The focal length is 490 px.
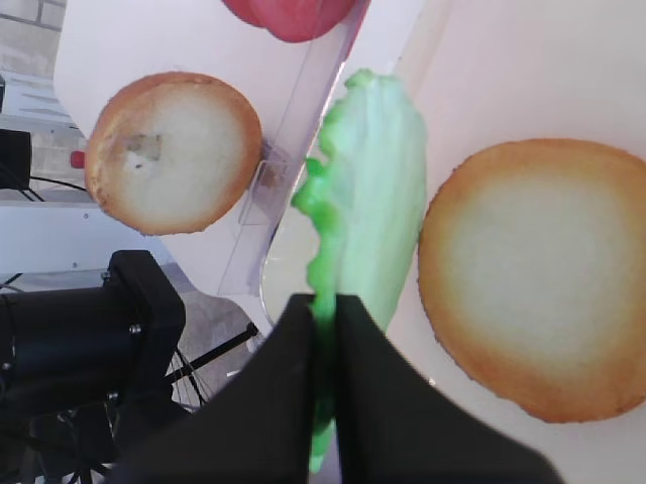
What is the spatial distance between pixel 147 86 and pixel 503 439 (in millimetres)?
234

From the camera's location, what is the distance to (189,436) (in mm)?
61

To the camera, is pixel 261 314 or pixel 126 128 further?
pixel 261 314

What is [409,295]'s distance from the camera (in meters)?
0.230

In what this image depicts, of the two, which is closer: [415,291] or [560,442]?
[560,442]

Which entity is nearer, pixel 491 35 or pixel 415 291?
pixel 491 35

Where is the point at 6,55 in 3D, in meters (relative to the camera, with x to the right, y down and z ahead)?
(-1.931, -1.033, 2.999)

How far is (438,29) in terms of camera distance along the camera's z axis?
21.9 centimetres

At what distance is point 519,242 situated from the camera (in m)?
0.177

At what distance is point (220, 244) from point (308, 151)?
0.120 metres

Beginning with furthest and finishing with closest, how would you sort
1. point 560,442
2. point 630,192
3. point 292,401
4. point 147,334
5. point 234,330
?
point 234,330, point 147,334, point 560,442, point 630,192, point 292,401

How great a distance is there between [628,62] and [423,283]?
0.107 meters

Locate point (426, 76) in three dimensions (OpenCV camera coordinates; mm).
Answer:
(45, -68, 224)

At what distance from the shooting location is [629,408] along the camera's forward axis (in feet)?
0.507

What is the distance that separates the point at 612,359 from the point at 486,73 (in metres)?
0.117

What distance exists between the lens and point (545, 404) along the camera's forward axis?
0.172 m

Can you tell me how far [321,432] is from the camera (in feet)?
0.371

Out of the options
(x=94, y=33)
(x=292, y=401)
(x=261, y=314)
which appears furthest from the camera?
(x=94, y=33)

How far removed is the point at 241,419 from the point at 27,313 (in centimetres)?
35.6

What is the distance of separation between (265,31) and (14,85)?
93.9 centimetres

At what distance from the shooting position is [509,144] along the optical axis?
183 mm

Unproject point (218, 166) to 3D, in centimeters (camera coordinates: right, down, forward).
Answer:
(-6.2, -3.4, 28.3)

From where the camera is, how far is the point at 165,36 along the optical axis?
1.289 ft
